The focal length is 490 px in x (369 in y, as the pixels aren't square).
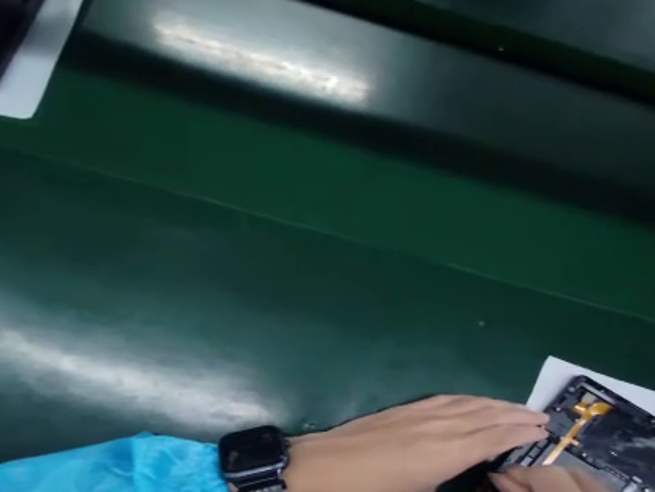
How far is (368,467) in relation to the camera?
0.783 feet

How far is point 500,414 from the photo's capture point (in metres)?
0.283

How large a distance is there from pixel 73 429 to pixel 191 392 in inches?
3.20

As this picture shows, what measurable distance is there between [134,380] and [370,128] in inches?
12.76

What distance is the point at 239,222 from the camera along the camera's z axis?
38.4 cm

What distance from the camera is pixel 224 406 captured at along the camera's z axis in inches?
11.77

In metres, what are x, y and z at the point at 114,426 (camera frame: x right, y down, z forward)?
(-0.139, 0.152, 0.289)

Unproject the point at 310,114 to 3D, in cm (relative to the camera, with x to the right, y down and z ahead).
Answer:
(-1.4, -13.3, 45.8)

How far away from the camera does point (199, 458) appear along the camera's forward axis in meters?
0.245

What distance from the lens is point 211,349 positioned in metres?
0.324

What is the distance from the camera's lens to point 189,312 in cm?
34.0

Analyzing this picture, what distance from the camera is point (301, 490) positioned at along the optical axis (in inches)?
9.15

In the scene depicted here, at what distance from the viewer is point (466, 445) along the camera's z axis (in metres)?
0.246

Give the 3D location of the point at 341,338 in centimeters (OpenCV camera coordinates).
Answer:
(1.0, 8.7, 33.9)

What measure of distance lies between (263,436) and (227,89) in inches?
14.67
